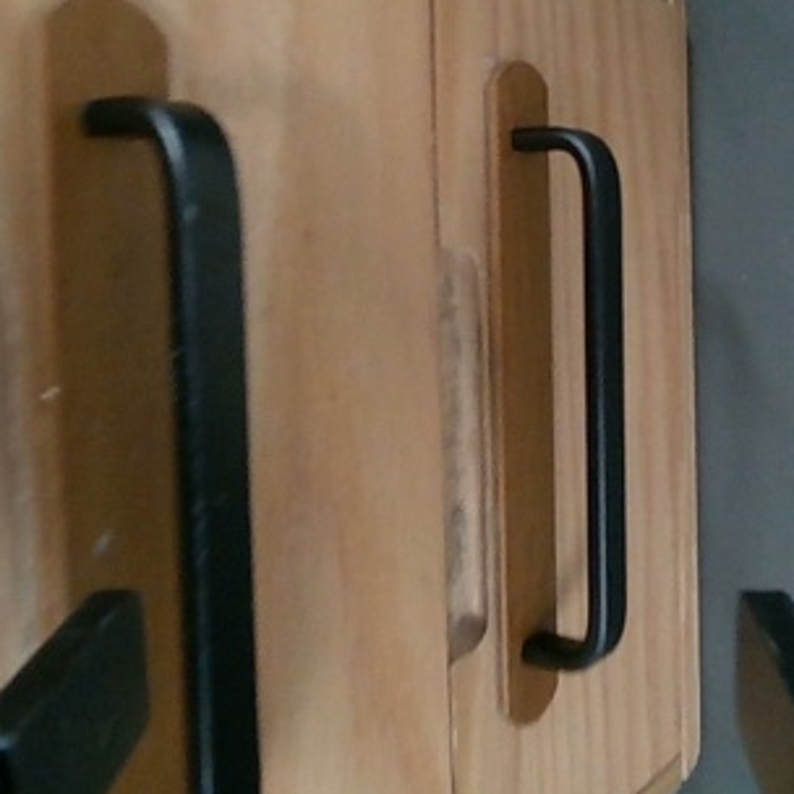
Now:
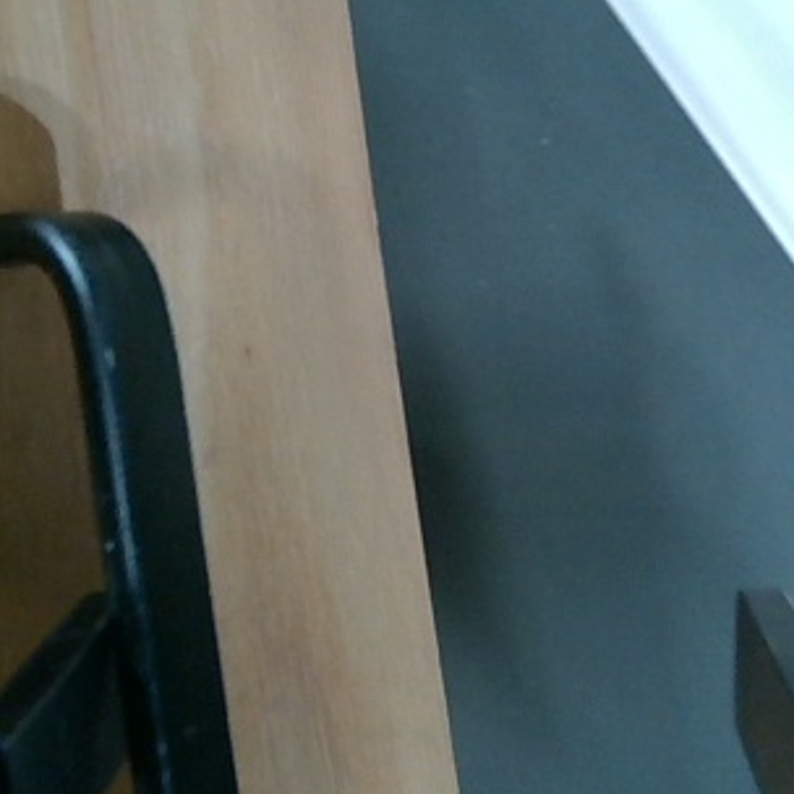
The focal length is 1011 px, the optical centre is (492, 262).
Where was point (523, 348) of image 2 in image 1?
out of view
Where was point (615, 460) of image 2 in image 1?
out of view
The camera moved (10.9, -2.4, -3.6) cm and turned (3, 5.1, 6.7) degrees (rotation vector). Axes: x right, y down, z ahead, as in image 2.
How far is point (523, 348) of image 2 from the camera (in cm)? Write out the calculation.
Same point in image 1: out of view, so can't triangulate
Estimated depth ≈ 41.0 cm
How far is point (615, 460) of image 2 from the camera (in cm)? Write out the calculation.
Same point in image 1: out of view, so can't triangulate
Estimated depth ≈ 39.4 cm
